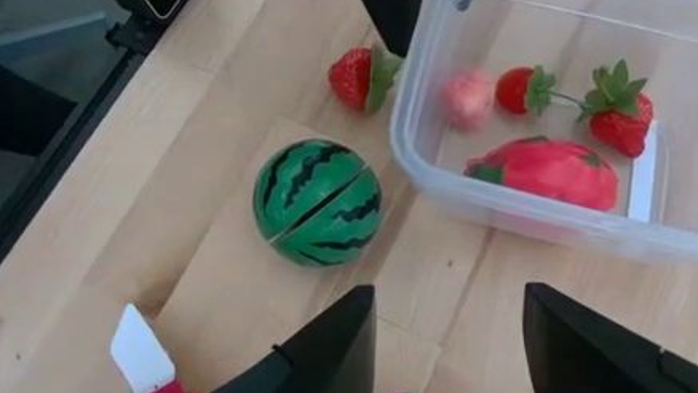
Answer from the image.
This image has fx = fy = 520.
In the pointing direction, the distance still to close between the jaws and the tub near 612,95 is 18 cm.
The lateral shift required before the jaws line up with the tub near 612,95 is 10 cm right.
